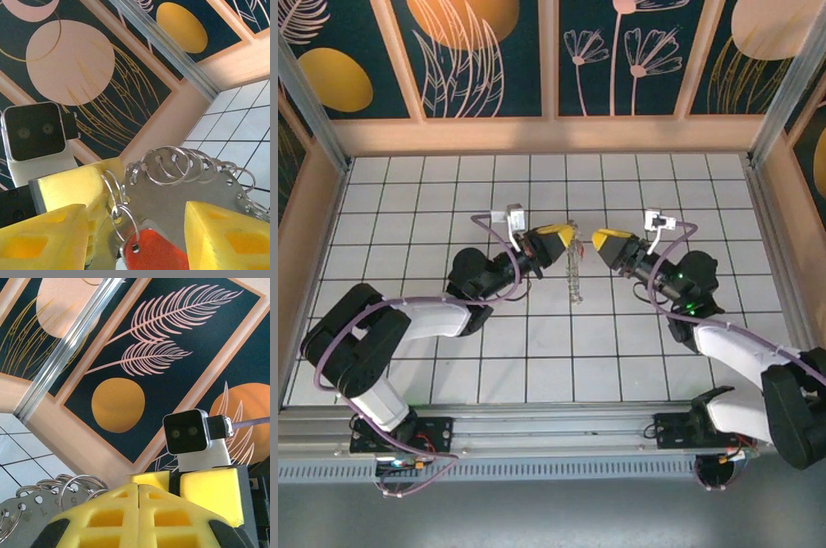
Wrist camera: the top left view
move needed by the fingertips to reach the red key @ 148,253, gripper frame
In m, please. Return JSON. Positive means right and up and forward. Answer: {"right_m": 0.006, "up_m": -0.038, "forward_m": 0.015}
